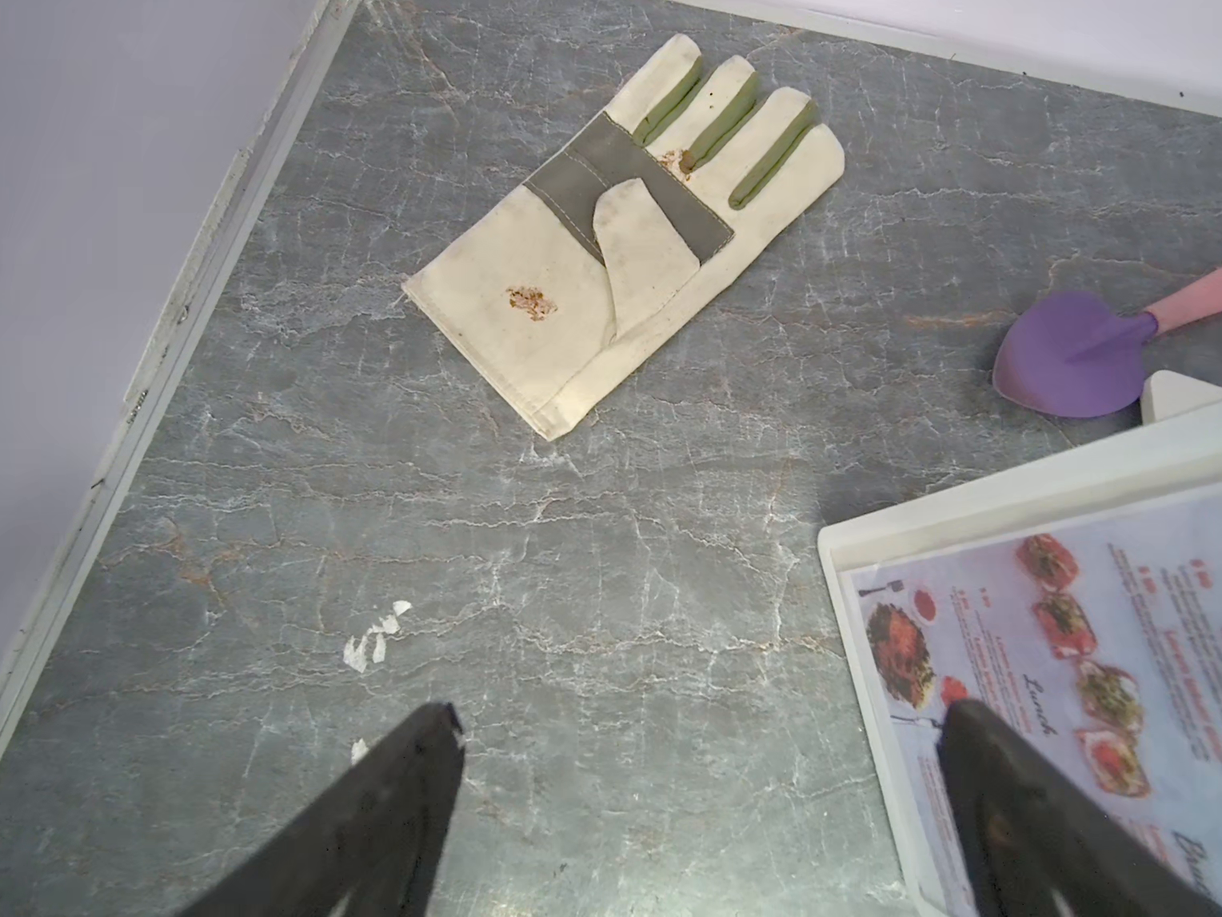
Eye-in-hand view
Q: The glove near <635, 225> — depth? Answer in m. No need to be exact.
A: The glove near <635, 225> sits about 0.33 meters away.
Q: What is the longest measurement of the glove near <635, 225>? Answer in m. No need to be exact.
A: 0.25 meters or so.
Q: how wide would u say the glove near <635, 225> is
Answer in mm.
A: That'd be about 133 millimeters.
